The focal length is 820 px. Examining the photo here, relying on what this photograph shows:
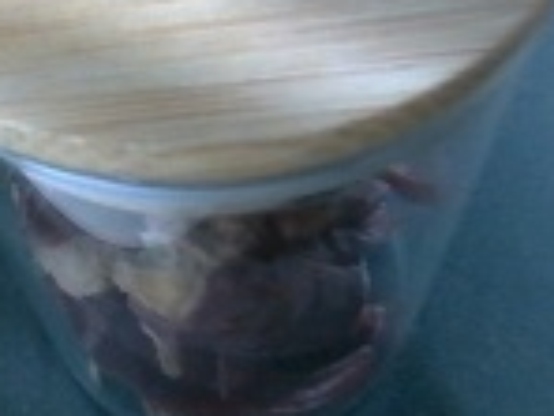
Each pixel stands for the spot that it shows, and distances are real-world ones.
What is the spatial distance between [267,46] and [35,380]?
0.092 meters

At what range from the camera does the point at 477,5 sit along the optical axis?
6.5 cm

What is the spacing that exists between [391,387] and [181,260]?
68 mm

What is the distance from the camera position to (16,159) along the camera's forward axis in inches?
2.45

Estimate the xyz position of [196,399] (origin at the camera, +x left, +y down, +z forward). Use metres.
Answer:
(0.011, 0.026, 0.112)

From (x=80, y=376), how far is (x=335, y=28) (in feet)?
0.280

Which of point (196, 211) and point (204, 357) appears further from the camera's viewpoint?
point (204, 357)

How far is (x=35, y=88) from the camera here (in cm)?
6.0

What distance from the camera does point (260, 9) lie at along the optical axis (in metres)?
0.064

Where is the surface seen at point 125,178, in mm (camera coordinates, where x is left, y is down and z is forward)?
(12, -2, 61)

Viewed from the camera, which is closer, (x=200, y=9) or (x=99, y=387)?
(x=200, y=9)

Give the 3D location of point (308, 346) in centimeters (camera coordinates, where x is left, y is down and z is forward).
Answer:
(-0.4, 1.7, 10.4)

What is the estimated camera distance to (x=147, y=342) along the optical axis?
99 millimetres

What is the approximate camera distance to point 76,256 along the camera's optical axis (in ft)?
0.273

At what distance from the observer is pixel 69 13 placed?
64 mm

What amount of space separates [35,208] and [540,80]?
12.3 centimetres

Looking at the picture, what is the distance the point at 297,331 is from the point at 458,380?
0.163 feet

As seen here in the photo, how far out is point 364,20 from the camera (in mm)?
64

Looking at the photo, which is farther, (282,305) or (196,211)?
(282,305)

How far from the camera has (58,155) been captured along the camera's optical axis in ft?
0.195

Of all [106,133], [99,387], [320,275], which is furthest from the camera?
[99,387]

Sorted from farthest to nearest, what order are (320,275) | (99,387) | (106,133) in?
(99,387) → (320,275) → (106,133)
